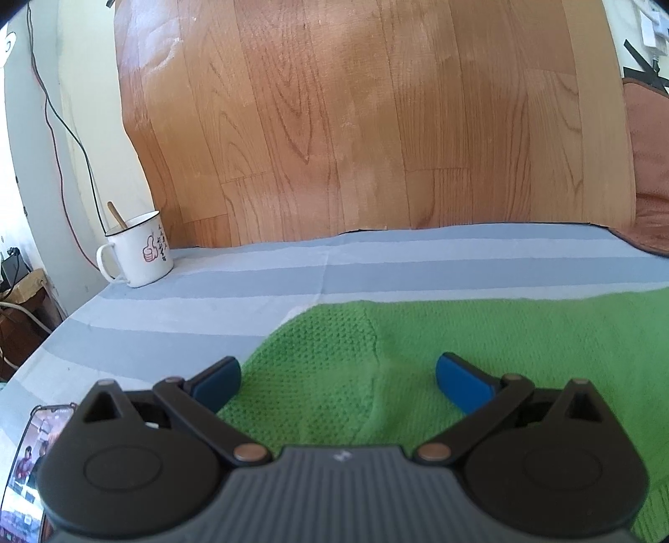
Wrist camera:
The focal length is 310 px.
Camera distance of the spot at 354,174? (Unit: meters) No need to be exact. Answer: 0.40 meters.
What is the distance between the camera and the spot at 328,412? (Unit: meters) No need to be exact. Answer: 0.13 meters.
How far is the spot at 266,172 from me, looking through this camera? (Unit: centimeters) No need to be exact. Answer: 41 centimeters.
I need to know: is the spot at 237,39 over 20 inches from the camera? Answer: Nope.
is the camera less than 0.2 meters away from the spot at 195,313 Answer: Nope.
